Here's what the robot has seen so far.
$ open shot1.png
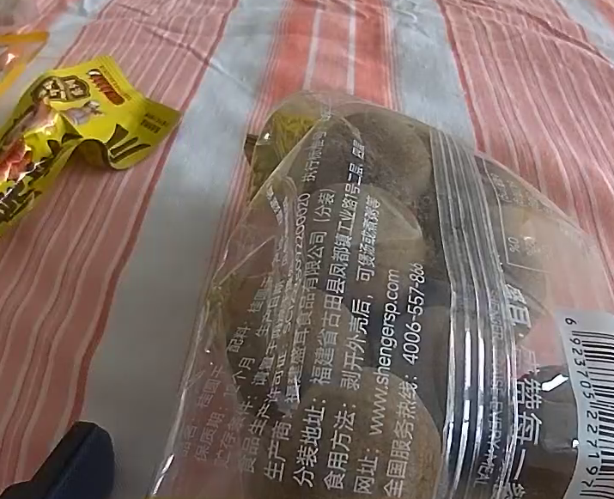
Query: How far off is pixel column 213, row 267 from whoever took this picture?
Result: 148 mm.
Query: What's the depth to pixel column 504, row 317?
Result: 73 mm.
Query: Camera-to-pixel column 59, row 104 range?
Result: 181 mm.
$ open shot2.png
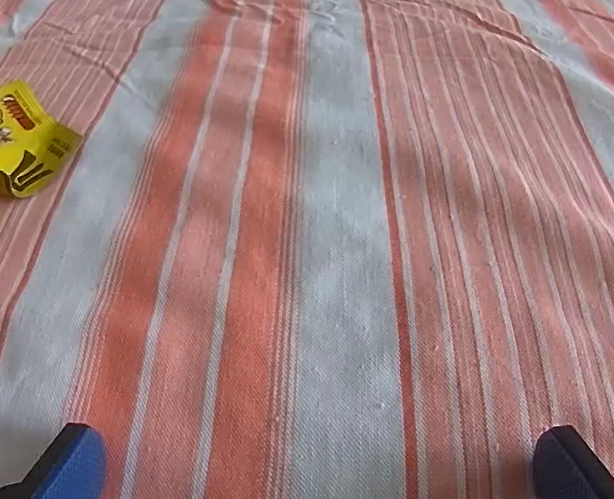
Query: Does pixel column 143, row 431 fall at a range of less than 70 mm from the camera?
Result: No.
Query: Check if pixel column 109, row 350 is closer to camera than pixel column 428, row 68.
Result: Yes.
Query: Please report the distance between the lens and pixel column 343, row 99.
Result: 196 mm.
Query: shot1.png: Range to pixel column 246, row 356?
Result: 72 mm.
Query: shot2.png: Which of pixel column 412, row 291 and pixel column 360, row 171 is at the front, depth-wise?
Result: Pixel column 412, row 291.
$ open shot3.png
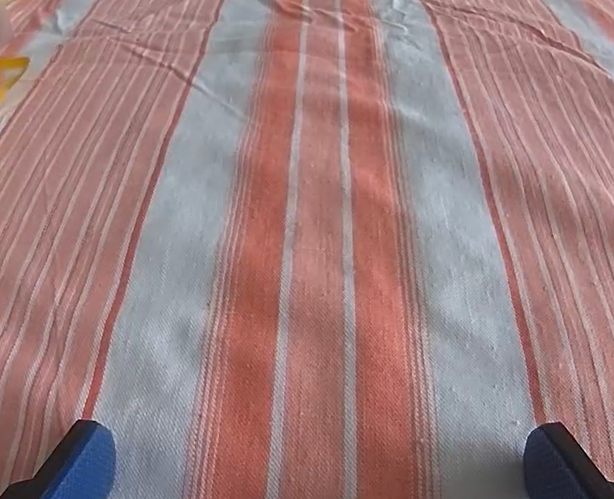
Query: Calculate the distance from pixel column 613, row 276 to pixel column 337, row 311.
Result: 86 mm.
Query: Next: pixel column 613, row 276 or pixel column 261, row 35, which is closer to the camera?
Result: Pixel column 613, row 276.
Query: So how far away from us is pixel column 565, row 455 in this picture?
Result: 89 mm.
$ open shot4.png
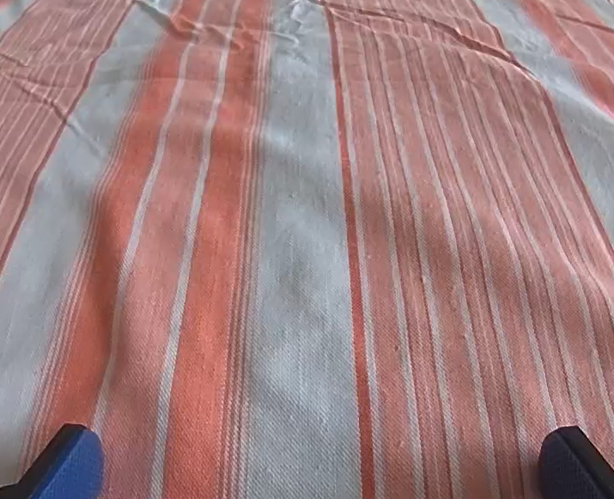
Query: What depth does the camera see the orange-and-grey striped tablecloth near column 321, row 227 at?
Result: 153 mm.
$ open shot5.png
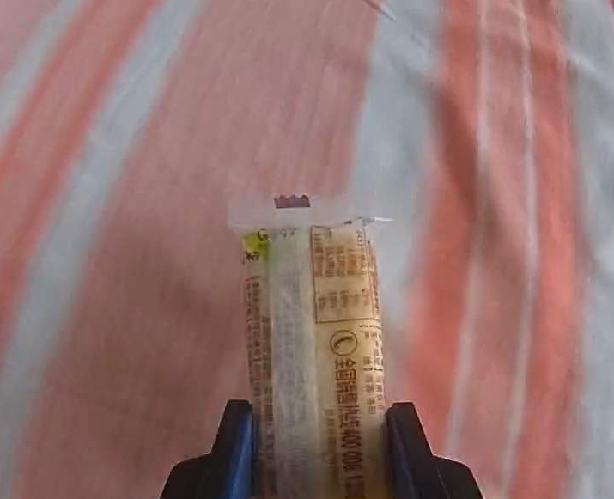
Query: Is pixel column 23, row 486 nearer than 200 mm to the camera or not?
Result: Yes.
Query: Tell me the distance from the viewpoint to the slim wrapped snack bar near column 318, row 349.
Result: 118 mm.
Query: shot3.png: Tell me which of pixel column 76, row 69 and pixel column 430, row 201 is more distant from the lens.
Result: Pixel column 76, row 69.
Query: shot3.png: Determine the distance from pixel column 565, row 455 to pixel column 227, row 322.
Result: 88 mm.
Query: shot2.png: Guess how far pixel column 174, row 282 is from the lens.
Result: 143 mm.
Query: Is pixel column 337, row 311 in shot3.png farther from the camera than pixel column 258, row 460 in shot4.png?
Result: Yes.
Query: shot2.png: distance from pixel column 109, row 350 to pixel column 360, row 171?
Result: 95 mm.
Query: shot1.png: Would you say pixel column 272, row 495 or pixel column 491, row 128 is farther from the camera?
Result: Pixel column 491, row 128.
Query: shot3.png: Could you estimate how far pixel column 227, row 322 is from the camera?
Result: 136 mm.
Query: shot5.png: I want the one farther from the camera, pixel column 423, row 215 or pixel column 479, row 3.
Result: Pixel column 479, row 3.
